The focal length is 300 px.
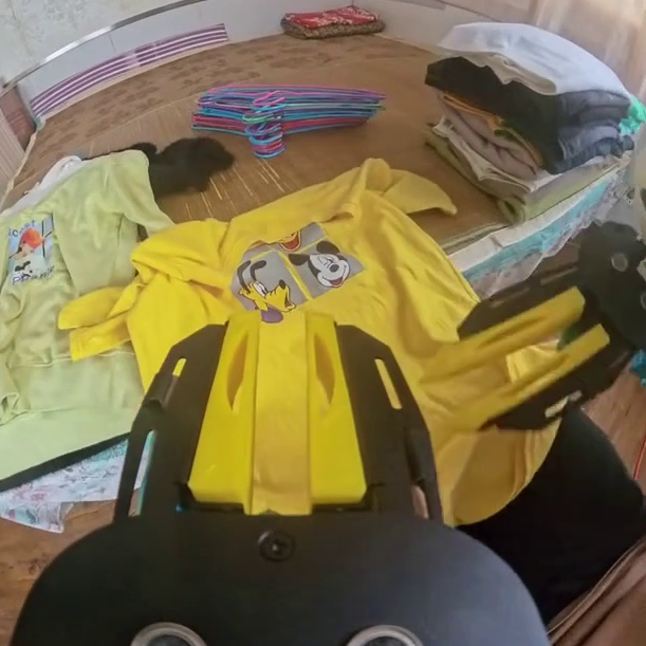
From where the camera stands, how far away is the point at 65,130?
2.998 ft

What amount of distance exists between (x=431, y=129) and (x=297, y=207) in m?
0.442

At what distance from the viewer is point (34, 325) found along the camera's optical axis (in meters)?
0.344

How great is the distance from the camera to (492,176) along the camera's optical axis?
0.532 meters

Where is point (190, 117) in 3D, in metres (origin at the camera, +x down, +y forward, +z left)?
(-0.676, 0.775, 0.421)

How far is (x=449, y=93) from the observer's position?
1.610 feet

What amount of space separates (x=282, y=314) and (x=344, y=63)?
1.335m

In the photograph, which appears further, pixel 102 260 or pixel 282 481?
pixel 102 260

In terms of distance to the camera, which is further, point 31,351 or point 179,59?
point 179,59

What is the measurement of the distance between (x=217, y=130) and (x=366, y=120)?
417 mm

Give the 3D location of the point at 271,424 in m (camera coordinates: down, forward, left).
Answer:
(0.121, 0.339, 0.060)

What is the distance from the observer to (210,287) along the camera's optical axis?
0.371 meters

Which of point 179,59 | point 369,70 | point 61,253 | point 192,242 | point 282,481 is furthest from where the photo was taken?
point 179,59

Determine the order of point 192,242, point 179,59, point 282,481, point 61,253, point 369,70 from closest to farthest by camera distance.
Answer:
1. point 282,481
2. point 192,242
3. point 61,253
4. point 369,70
5. point 179,59

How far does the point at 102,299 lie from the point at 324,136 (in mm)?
633

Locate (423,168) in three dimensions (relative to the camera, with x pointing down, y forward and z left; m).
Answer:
(-0.344, 0.605, -0.235)

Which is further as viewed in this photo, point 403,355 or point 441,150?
point 441,150

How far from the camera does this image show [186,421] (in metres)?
0.073

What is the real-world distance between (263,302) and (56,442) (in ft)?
1.237

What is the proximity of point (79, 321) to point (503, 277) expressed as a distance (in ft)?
2.536

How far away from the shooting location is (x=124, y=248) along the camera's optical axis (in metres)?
0.418

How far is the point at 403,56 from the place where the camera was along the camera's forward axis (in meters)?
1.137

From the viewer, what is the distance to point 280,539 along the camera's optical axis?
49 mm
